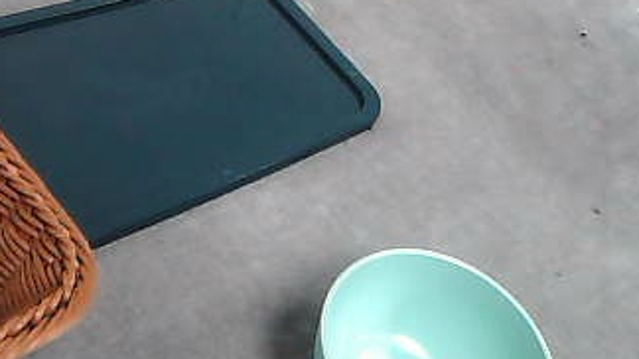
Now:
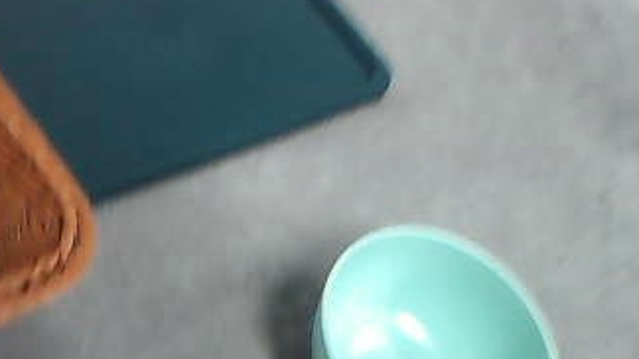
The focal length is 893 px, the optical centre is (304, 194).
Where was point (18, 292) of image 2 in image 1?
[25, 333]
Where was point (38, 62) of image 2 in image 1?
[37, 110]
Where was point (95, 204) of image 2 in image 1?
[95, 243]
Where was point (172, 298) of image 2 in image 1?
[177, 332]
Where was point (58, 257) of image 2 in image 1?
[61, 296]
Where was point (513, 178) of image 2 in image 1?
[508, 196]
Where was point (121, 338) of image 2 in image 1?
out of view
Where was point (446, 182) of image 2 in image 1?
[441, 204]
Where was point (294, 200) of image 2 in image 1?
[292, 229]
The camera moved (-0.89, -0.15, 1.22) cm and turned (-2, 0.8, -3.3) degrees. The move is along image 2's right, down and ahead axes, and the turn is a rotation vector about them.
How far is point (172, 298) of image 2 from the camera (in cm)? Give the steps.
In image 1: (177, 332)
Lens distortion: small
With the camera's turn undone = (177, 332) rotated by (2, -0.8, 3.3) degrees = (158, 293)
Parallax in x = 158 - 172 = -14 px
Pixels from centre = 158 - 304 = -146 px
Depth = (focal length * move right - pixels from centre * move ahead) / parallax = (893 * (-0.89) - (-146) * 1.22) / (-14) = (-794.77 - (-178.12)) / (-14) = -616.65 / (-14) = 44.0 cm
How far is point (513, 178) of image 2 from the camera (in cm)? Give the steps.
In image 1: (508, 196)
Lens distortion: small
With the camera's turn undone = (508, 196) rotated by (2, -0.8, 3.3) degrees = (495, 176)
Parallax in x = 495 - 513 = -18 px
Pixels from centre = 495 - 304 = 191 px
Depth = (focal length * move right - pixels from centre * move ahead) / parallax = (893 * (-0.89) - 191 * 1.22) / (-18) = (-794.77 - 233.02) / (-18) = -1027.79 / (-18) = 57.1 cm
